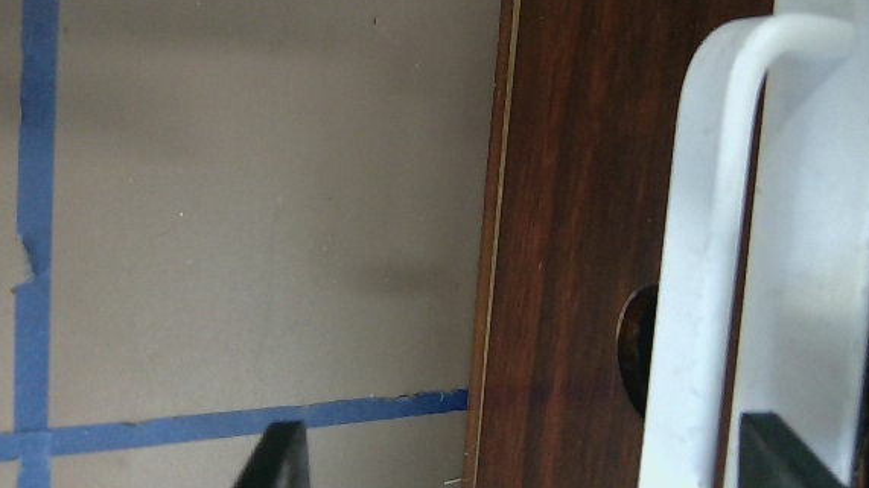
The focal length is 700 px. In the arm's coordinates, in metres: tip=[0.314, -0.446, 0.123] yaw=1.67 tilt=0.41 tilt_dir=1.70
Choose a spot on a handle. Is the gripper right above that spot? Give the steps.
Handle: at (825, 52)
Where the gripper would land: (368, 299)
Offset right in the picture ≈ 0.046 m
Offset up in the picture ≈ 0.083 m
Picture right, in the arm's axes = (cos(yaw), sin(yaw)) = (cos(1.67), sin(1.67)) = (-0.099, 0.995)
Picture up, in the arm's axes = (-sin(yaw), cos(yaw)) = (-0.995, -0.099)
Move = offset right × picture right + offset up × picture up = 0.046 × (-0.099, 0.995) + 0.083 × (-0.995, -0.099) = (-0.087, 0.038) m
Target = tip + move = (0.314, -0.446) + (-0.087, 0.038) = (0.227, -0.408) m
Distance to move = √((-0.087)² + 0.038²) = 0.095 m
Lined up (within 0.02 m)? 0.095 ≥ 0.02, so no
